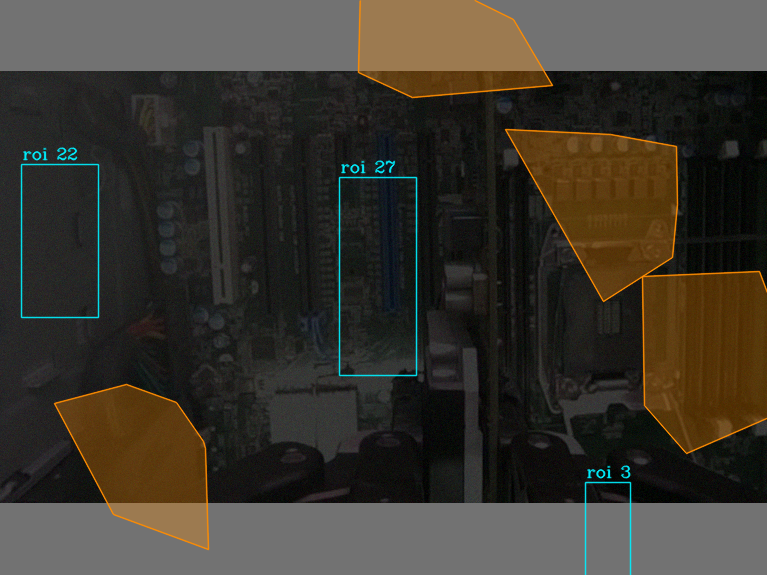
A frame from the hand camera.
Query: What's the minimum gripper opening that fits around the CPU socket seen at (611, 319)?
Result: I'd say 3.0 inches.
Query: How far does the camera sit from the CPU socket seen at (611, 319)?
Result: I'd estimate 11.8 inches.
